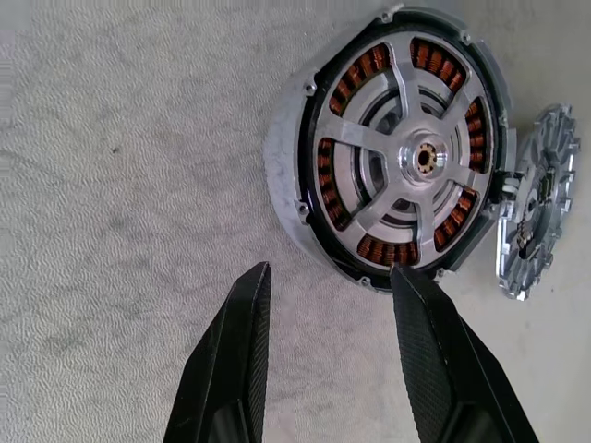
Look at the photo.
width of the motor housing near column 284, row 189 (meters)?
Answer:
0.096 m
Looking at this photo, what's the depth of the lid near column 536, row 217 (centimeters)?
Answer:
18.3 cm
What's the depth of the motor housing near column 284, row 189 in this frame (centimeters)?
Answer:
11.4 cm
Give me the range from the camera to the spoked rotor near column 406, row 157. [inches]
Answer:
4.8 in
